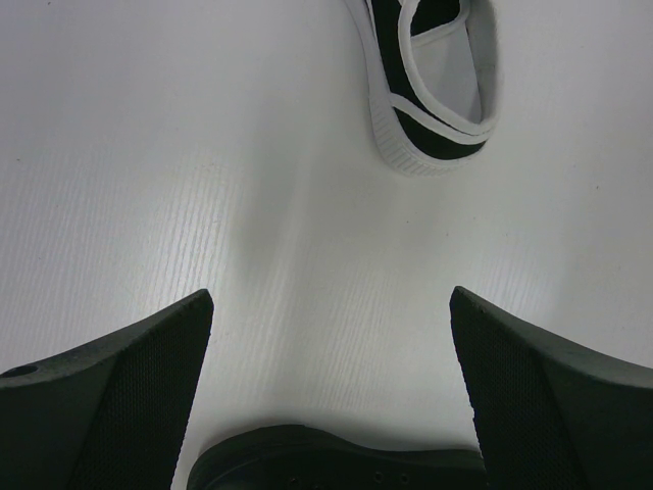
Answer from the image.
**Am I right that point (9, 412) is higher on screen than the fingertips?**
no

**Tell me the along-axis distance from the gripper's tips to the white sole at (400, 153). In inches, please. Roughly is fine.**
5

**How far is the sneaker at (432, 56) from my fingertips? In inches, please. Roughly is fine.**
8

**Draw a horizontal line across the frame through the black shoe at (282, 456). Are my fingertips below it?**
no

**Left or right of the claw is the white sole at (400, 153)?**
right

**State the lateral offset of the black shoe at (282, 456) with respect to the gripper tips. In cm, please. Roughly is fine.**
left: 3

